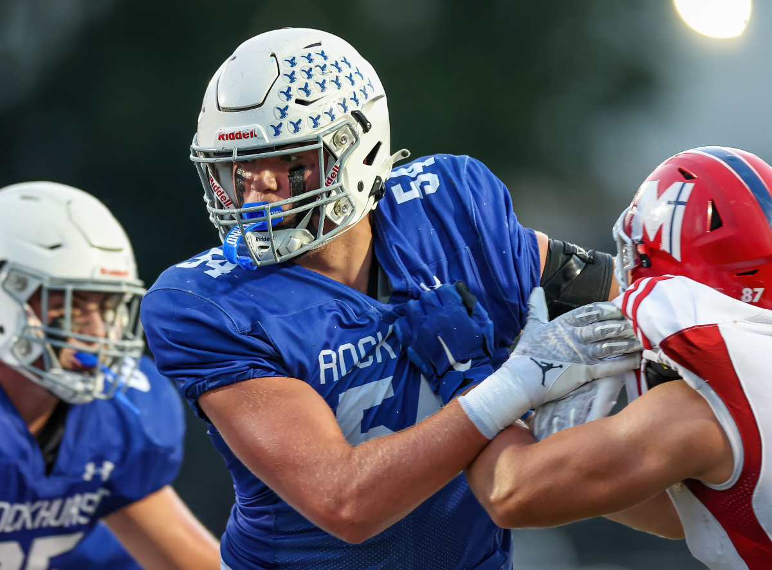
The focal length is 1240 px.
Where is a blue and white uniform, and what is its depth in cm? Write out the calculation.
Pixel: (352, 359)
Edges: (244, 569), (454, 158)
Size in pixels = √((454 - 244)² + (569 - 158)²) = 462 px
Actual size ≈ 58.2 cm
Depth = focal length × actual size / size in pixels = 1240 × 58.2 / 462 = 156.2 cm
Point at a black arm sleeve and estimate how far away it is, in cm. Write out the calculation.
Pixel: (575, 276)
Edges: (544, 292), (613, 258)
Size in pixels = √((613 - 544)² + (292 - 258)²) = 77 px
Actual size ≈ 10.6 cm
Depth = focal length × actual size / size in pixels = 1240 × 10.6 / 77 = 170.7 cm
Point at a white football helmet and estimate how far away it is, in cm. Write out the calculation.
Pixel: (302, 120)
Edges: (262, 264), (318, 33)
Size in pixels = √((318 - 262)² + (264 - 33)²) = 238 px
Actual size ≈ 30.6 cm
Depth = focal length × actual size / size in pixels = 1240 × 30.6 / 238 = 159.4 cm
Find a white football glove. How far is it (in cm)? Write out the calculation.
Pixel: (552, 361)
Edges: (466, 414), (624, 318)
Size in pixels = √((624 - 466)² + (414 - 318)²) = 185 px
Actual size ≈ 21.1 cm
Depth = focal length × actual size / size in pixels = 1240 × 21.1 / 185 = 141.4 cm
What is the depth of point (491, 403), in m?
1.414
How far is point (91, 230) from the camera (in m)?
2.165
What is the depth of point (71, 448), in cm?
209.4
